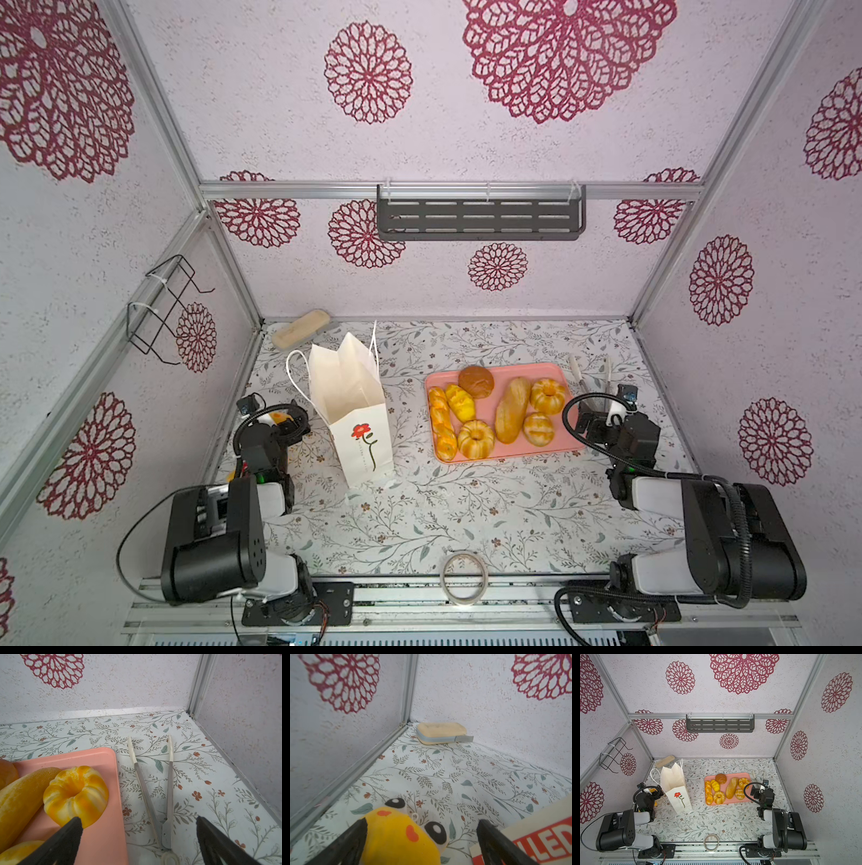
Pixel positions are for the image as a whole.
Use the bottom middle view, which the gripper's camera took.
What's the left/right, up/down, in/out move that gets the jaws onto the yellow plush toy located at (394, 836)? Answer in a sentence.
The end effector reaches the yellow plush toy located at (394, 836) with its fingertips after moving 24 millimetres left, 20 millimetres down and 6 millimetres forward.
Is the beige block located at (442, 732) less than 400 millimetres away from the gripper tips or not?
Yes.
